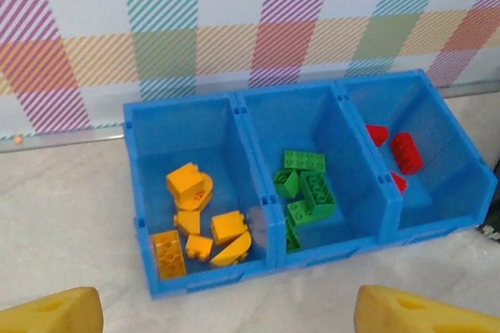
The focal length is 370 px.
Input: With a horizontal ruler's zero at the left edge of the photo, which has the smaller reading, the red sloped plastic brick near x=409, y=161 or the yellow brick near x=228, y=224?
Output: the yellow brick
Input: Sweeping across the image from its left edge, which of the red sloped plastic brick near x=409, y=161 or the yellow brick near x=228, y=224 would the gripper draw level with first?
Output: the yellow brick
